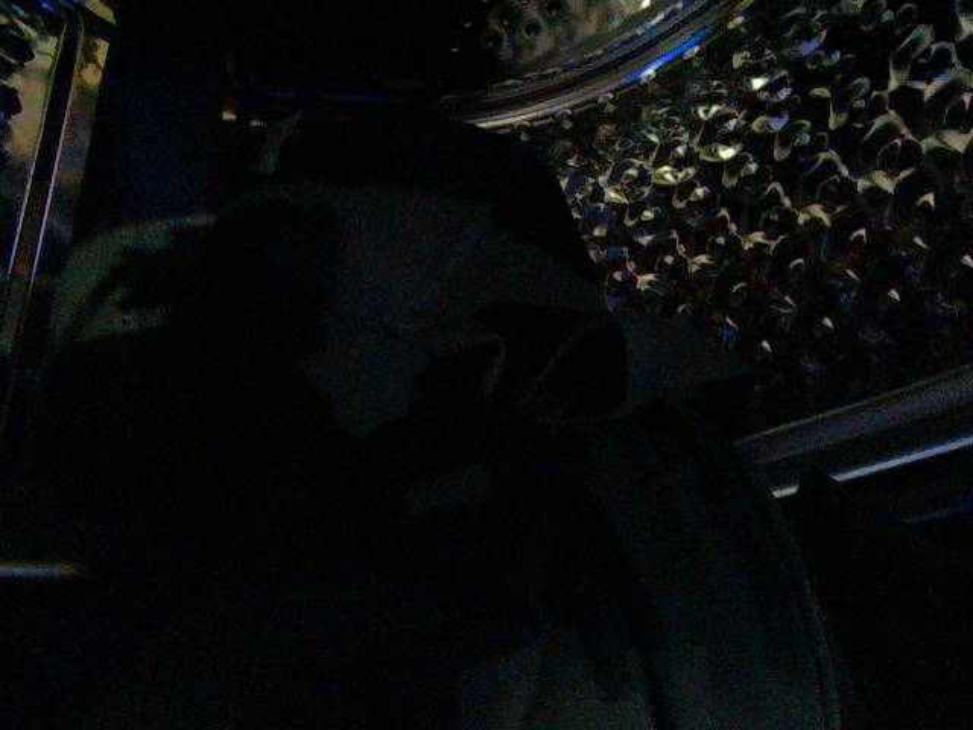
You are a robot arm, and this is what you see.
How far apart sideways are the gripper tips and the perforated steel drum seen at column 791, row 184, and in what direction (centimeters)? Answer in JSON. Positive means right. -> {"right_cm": 15.5}
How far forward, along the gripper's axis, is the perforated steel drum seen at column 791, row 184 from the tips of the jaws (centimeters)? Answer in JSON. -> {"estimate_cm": 25.3}
